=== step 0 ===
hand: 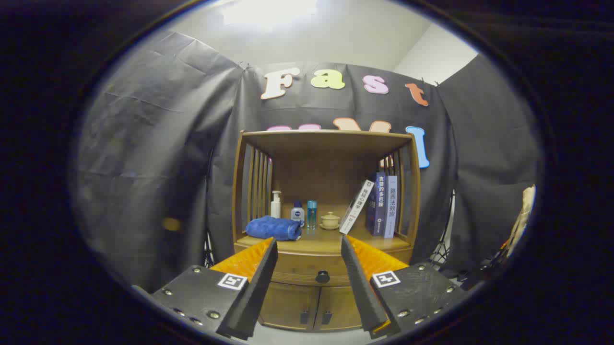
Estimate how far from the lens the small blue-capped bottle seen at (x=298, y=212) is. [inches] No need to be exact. approx. 27 inches
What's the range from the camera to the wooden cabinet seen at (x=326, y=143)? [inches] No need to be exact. approx. 21 inches
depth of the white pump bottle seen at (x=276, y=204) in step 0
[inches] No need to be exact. approx. 27 inches
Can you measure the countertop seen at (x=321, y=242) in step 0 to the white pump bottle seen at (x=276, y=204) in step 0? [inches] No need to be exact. approx. 12 inches
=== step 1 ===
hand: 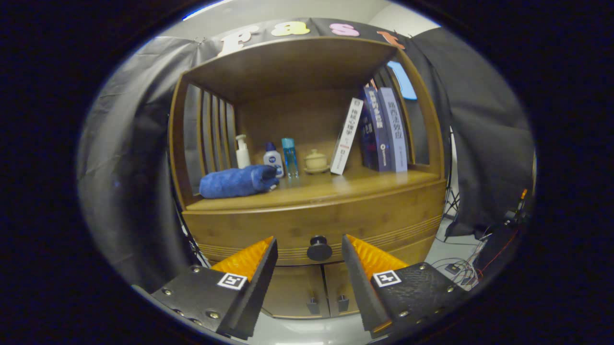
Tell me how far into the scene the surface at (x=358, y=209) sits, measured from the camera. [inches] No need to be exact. approx. 9 inches
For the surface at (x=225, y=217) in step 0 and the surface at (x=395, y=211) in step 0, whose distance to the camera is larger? the surface at (x=225, y=217) in step 0
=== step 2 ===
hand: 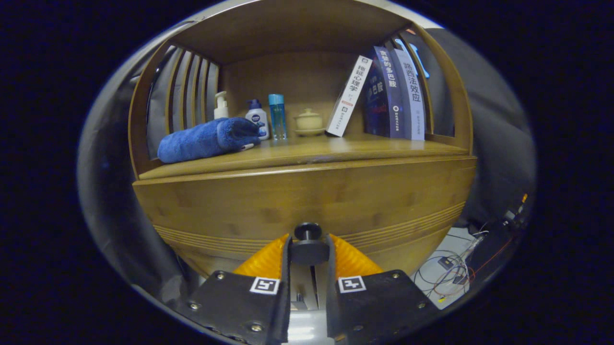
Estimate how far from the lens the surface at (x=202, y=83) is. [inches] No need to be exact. approx. 11 inches
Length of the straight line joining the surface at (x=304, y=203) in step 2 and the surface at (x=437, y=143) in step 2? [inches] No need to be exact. approx. 11 inches
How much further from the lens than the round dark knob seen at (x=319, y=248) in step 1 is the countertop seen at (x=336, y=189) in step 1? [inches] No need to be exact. approx. 3 inches
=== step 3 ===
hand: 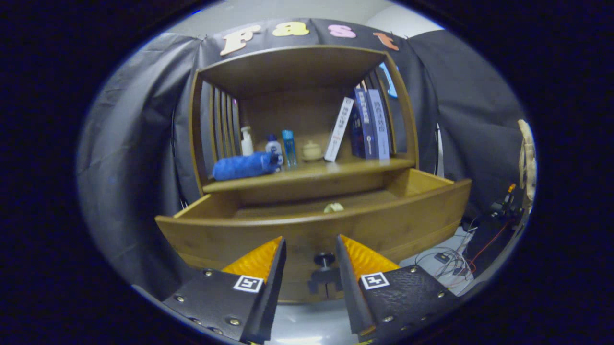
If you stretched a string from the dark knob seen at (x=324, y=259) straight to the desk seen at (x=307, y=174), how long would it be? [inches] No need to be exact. approx. 9 inches
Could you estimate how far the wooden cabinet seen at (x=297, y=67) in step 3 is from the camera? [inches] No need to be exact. approx. 15 inches
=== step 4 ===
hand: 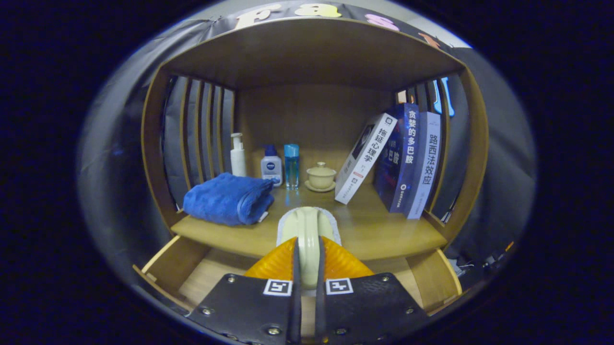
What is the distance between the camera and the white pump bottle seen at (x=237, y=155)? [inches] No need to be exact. approx. 16 inches
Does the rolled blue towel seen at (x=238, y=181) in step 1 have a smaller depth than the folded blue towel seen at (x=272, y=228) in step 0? yes
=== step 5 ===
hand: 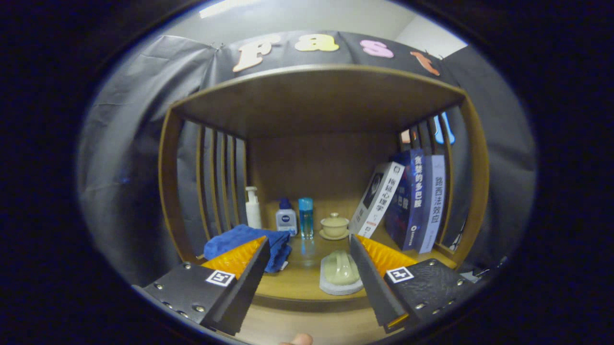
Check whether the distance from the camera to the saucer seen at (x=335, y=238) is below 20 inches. yes
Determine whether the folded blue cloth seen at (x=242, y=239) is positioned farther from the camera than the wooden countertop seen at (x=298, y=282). yes
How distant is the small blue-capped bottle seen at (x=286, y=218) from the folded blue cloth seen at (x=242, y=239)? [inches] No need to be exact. approx. 7 inches
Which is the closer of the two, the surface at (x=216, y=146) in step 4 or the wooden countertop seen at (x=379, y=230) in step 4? the wooden countertop seen at (x=379, y=230) in step 4
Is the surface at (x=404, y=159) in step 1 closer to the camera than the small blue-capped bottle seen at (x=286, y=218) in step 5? yes
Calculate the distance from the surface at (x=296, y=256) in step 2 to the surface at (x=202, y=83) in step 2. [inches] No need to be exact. approx. 20 inches
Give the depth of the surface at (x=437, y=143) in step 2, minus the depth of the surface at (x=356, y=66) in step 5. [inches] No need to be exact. 2 inches
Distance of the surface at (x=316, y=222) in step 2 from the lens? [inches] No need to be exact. approx. 6 inches
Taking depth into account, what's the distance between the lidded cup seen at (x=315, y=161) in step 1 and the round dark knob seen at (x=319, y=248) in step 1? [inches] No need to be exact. approx. 13 inches
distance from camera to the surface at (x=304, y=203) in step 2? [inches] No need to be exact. approx. 6 inches
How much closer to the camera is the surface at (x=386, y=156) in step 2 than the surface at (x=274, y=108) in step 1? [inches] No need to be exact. 16 inches
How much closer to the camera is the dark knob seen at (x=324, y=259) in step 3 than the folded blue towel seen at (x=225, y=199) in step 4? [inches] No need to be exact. 4 inches
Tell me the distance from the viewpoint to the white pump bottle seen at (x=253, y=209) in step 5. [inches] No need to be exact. approx. 17 inches
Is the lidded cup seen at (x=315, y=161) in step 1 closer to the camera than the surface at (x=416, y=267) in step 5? no
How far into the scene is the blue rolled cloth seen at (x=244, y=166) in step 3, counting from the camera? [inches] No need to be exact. approx. 14 inches
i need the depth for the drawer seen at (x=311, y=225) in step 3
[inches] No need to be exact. approx. 6 inches
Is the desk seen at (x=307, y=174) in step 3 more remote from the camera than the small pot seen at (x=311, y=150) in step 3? no
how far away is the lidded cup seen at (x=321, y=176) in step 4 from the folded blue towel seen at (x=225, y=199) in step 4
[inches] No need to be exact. approx. 9 inches
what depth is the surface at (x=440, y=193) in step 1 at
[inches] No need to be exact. approx. 9 inches
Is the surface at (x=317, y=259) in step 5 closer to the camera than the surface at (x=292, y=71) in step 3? yes
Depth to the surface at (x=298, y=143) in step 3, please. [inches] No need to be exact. approx. 26 inches
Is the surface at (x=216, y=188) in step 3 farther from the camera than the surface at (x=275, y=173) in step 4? no
